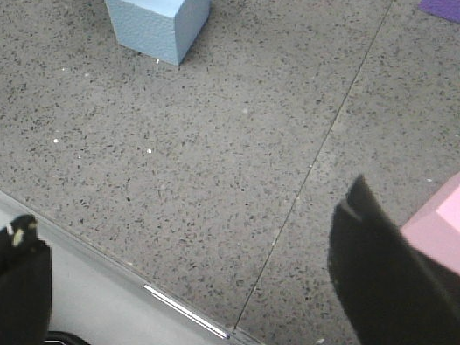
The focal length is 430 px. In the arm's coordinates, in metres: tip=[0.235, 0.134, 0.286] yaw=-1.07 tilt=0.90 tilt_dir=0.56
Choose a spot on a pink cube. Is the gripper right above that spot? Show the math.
Pink cube: pixel (431, 231)
Where the gripper would land: (211, 321)
Gap right in the image ~ 0.125 m
Gap up in the image ~ 0.040 m
Image right, in the arm's axes = (cos(yaw), sin(yaw)) = (cos(-1.07), sin(-1.07)) = (0.480, -0.877)
Image up, in the arm's axes = (-sin(yaw), cos(yaw)) = (0.877, 0.480)
Move = gap right * image right + gap up * image up = 0.125 * (0.480, -0.877) + 0.040 * (0.877, 0.480) = (0.095, -0.090) m
New position = tip + move = (0.235, 0.134) + (0.095, -0.090) = (0.330, 0.044) m
Length of the move = sqrt(0.095**2 + (-0.090)**2) = 0.131 m
Lined up (within 0.02 m)? 0.131 >= 0.02, so no
